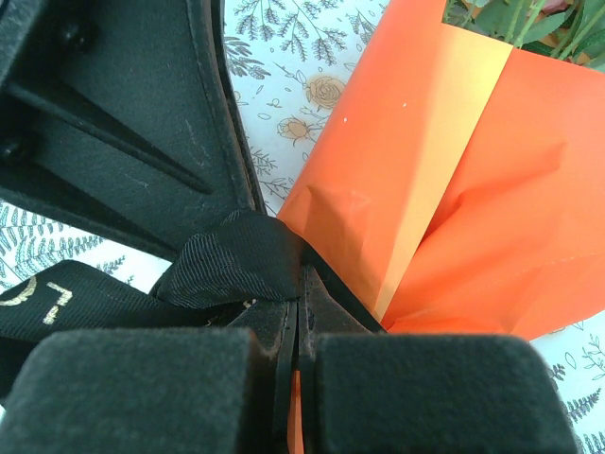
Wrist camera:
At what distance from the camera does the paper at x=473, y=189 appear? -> 0.175 m.
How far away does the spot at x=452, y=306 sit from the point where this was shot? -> 0.164 m.
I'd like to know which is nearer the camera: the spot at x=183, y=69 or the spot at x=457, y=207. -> The spot at x=183, y=69.
